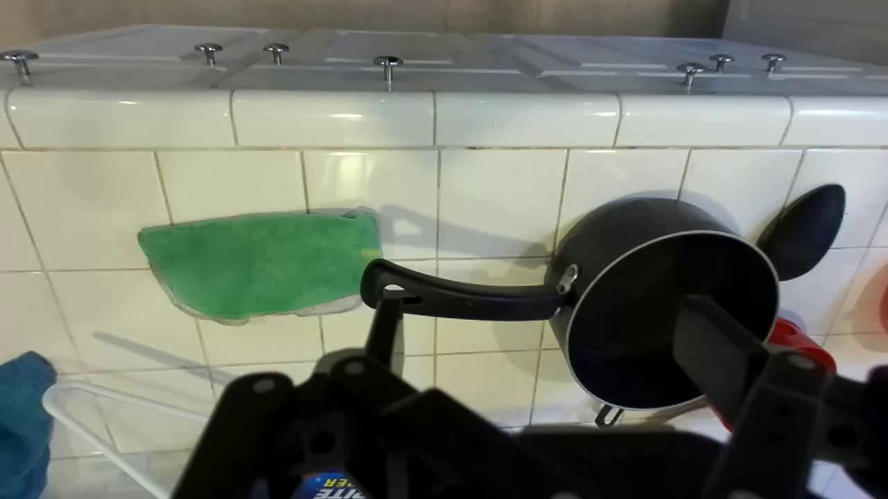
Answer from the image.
[request] Estimate the physical length of the green towel from the picture. Roughly is fine. Don't use digits.
[reply] One hundred ninety-seven millimetres.
